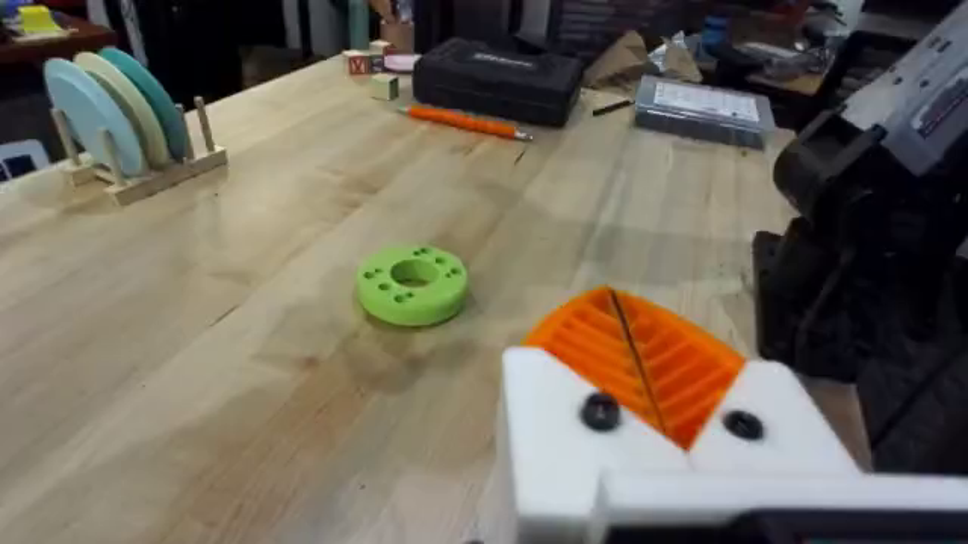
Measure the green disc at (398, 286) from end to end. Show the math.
Real size ≈ 8.5 cm
Edge pixels: (357, 286), (468, 286)
Size in the image = 468 - 357 = 111 px
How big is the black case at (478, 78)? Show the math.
Real size ≈ 23.5 cm
Edge pixels: (415, 67), (577, 95)
Size in the image = sqrt((577 - 415)^2 + (95 - 67)^2) = 164 px
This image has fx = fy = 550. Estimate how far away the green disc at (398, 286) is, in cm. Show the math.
Distance = focal length * real size / size in the image = 550 * 8.5 / 111 = 42.1 cm
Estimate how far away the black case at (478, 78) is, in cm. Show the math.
Distance = focal length * real size / size in the image = 550 * 23.5 / 164 = 78.8 cm
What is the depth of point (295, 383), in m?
0.364
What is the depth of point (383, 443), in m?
0.332
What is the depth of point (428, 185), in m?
0.611
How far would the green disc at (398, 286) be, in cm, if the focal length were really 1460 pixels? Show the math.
Distance = focal length * real size / size in the image = 1460 * 8.5 / 111 = 111.8 cm
